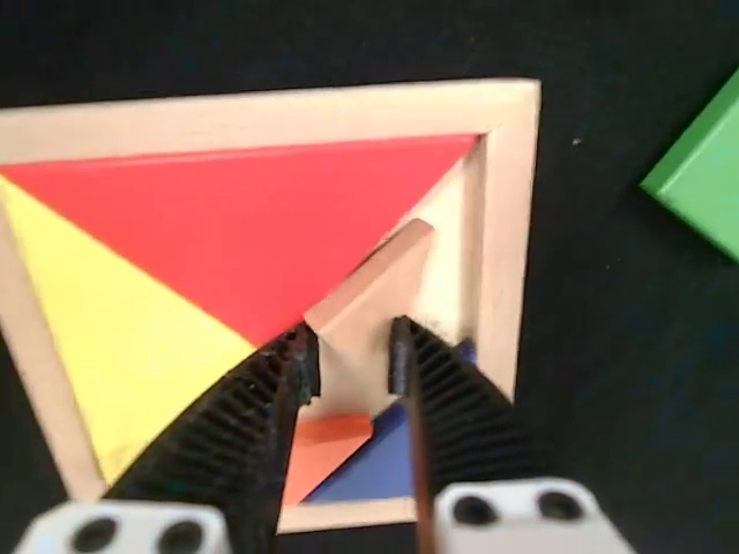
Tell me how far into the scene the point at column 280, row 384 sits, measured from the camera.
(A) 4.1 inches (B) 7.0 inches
(A) 4.1 inches
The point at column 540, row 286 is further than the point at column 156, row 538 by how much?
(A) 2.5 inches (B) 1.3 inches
(A) 2.5 inches
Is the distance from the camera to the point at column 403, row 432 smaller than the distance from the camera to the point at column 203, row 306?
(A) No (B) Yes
(A) No
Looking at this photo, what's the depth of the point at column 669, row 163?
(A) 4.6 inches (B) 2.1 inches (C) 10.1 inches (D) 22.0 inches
(A) 4.6 inches
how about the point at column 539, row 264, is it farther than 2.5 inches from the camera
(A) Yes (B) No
(A) Yes
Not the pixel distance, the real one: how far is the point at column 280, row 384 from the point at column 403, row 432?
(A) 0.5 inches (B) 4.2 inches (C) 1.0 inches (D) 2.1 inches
(D) 2.1 inches
